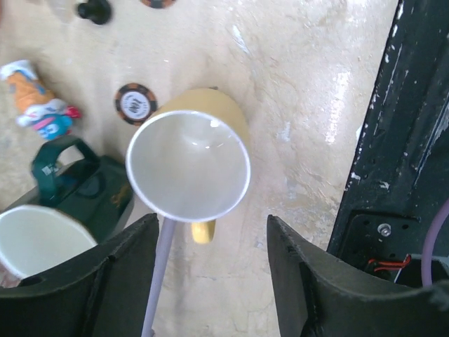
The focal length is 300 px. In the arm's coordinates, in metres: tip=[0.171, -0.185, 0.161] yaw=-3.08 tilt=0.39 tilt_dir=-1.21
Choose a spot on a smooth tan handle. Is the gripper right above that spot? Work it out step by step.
Smooth tan handle: at (202, 228)
Spot straight below the gripper: (238, 124)
Error right in the image: about -0.018 m
Error up in the image: about -0.054 m
Image right, in the arm's axes = (cos(yaw), sin(yaw)) = (cos(-3.08), sin(-3.08)) = (-0.998, -0.062)
Image up, in the arm's axes = (-sin(yaw), cos(yaw)) = (0.062, -0.998)
Move = error right * image right + error up * image up = -0.018 * (-0.998, -0.062) + (-0.054) * (0.062, -0.998) = (0.015, 0.055) m
Target = tip + move = (0.171, -0.185) + (0.015, 0.055) = (0.186, -0.130) m
Length of the move = sqrt(0.015^2 + 0.055^2) = 0.057 m
Lined up (within 0.02 m)? 0.057 >= 0.02, so no
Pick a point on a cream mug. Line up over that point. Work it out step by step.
Cream mug: at (181, 133)
Spot straight below the gripper: (238, 124)
Error right in the image: about -0.055 m
Error up in the image: about -0.011 m
Image right, in the arm's axes = (cos(yaw), sin(yaw)) = (cos(-3.08), sin(-3.08)) = (-0.998, -0.062)
Image up, in the arm's axes = (-sin(yaw), cos(yaw)) = (0.062, -0.998)
Move = error right * image right + error up * image up = -0.055 * (-0.998, -0.062) + (-0.011) * (0.062, -0.998) = (0.054, 0.014) m
Target = tip + move = (0.171, -0.185) + (0.054, 0.014) = (0.225, -0.171) m
Length of the move = sqrt(0.054^2 + 0.014^2) = 0.056 m
Already lined up (within 0.02 m)? 0.056 >= 0.02, so no
